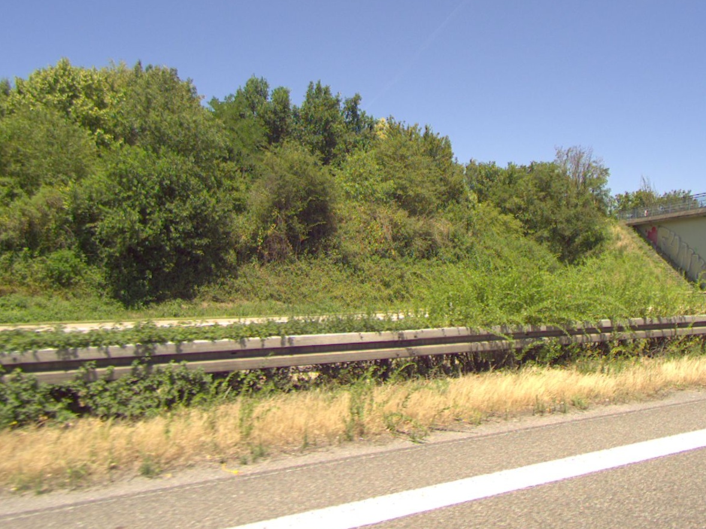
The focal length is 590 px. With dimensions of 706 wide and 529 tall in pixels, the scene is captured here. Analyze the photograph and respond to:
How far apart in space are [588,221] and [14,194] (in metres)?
43.6

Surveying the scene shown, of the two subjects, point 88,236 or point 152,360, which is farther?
point 88,236

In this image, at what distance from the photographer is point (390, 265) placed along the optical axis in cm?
3270

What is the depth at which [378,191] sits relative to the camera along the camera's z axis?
3555 cm

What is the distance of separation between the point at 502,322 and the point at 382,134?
41.6 m

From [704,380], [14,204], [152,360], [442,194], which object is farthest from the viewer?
[442,194]

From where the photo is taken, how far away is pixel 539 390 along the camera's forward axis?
6.52 meters

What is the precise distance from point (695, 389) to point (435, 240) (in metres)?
29.2

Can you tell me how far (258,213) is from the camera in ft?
98.8

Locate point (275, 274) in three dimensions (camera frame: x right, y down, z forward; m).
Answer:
(-3.89, 0.51, 29.87)

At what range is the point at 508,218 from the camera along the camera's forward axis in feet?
163

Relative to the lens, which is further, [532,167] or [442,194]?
[532,167]

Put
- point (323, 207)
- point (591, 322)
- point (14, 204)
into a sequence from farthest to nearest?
point (323, 207), point (14, 204), point (591, 322)

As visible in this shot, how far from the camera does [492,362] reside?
25.1 feet

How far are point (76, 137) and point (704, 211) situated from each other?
46392 millimetres

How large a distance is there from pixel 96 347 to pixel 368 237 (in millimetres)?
28923

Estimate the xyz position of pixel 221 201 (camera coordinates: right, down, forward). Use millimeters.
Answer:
(-6230, -2861, 27924)

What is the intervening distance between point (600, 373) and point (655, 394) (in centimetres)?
62

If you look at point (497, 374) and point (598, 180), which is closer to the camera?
point (497, 374)

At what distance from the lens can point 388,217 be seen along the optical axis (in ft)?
114

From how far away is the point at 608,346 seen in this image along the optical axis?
7217 millimetres

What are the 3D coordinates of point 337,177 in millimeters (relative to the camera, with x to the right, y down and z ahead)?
(-915, -5076, 35514)

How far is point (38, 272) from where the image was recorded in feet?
79.8
